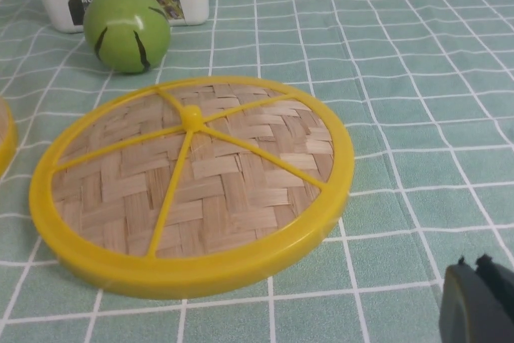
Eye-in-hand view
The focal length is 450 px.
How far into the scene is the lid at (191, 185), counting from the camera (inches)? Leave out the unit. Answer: 10.8
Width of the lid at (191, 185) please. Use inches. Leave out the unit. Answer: 7.9
